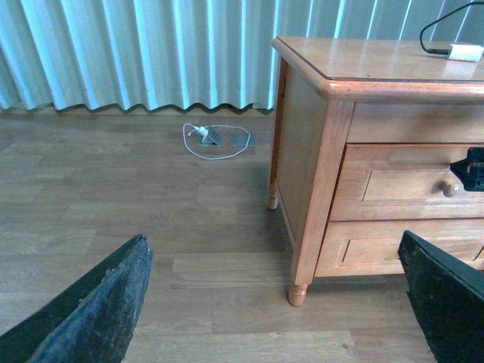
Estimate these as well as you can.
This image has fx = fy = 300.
Relative to my fingertips, how far to the side is the drawer near column 389, row 181 in mm?
right by 228 mm
How far from the camera would you say the drawer near column 389, row 181 is in mm?
about 484 mm
